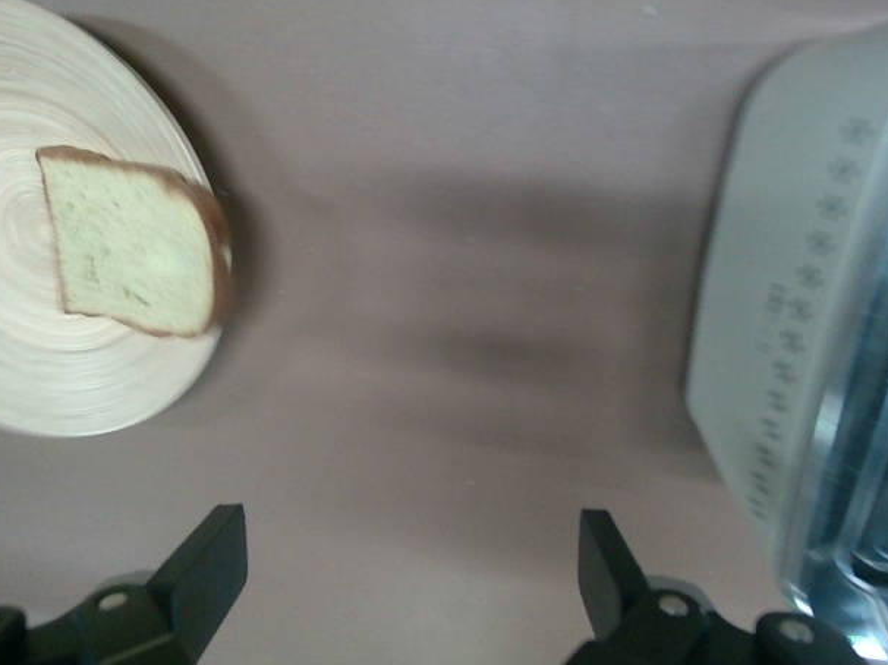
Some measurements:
[request] A hand reaching in from which edge of the photo is less likely to knock the plate @ column 65, row 375, left or right?
[reply] right
[request] To put the plate @ column 65, row 375 dead centre, is aiming the camera a bit more to the right the correct fix?
[reply] no
